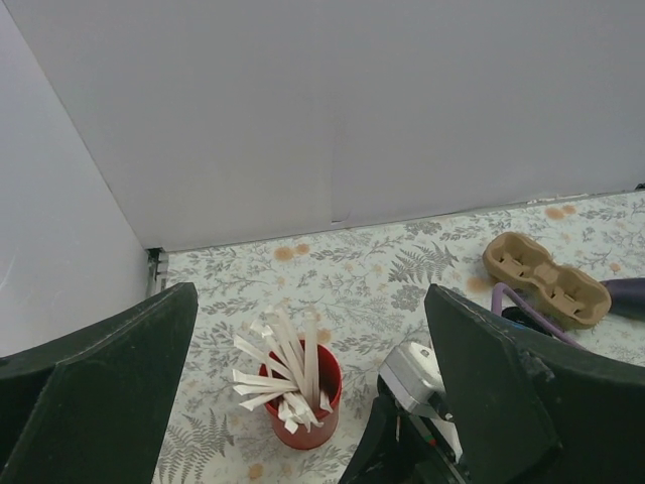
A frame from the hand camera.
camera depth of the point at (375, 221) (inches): 34.9
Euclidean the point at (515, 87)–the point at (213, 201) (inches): 23.2
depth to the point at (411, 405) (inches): 9.5
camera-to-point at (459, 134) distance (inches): 29.4
